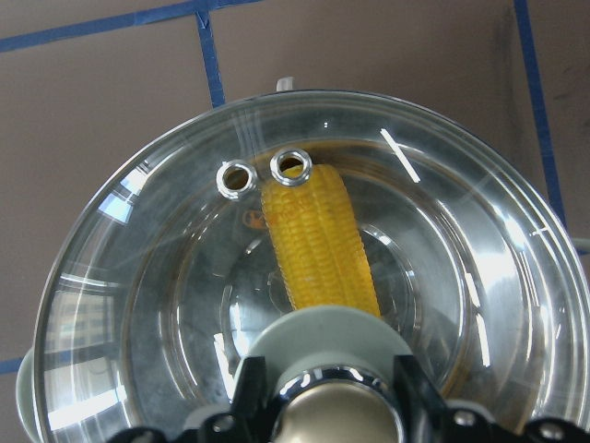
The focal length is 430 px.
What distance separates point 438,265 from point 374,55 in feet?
0.54

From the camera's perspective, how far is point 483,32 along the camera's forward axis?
326 mm

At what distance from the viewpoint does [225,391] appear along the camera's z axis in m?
0.26

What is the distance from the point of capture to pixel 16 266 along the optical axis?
320mm

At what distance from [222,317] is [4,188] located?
0.642 feet

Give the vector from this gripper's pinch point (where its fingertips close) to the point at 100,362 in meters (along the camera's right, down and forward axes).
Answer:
(-0.103, 0.006, 0.037)

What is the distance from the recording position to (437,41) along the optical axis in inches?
12.81

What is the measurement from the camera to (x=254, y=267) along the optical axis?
28.6 centimetres

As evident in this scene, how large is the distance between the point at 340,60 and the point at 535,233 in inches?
7.63

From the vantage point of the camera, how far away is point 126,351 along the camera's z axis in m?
0.21

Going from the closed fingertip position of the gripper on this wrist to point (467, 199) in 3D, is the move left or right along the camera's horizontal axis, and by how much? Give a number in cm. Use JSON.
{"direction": "right", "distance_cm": 7.6}

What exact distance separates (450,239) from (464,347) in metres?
0.06

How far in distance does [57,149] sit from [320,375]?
28.1 centimetres

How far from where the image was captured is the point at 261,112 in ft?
0.67

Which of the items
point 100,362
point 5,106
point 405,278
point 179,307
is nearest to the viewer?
point 100,362

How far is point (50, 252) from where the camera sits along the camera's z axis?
1.053 ft

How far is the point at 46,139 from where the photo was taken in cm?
31.8

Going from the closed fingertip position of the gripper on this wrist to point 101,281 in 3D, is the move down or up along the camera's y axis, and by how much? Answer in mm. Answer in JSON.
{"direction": "up", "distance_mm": 31}

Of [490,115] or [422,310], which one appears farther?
[490,115]

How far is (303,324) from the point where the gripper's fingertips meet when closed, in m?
0.02

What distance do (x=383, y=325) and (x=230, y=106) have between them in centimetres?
11.8

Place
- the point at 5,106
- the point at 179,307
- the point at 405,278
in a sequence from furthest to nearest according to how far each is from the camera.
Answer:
1. the point at 5,106
2. the point at 405,278
3. the point at 179,307

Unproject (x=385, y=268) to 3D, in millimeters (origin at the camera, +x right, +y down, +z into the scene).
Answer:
(55, 32, 278)

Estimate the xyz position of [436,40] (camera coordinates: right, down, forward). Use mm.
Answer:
(104, -136, 325)

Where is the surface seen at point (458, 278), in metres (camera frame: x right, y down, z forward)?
(0.097, 0.036, 0.260)

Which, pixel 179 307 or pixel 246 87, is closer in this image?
pixel 179 307

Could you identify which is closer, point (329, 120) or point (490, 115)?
point (329, 120)
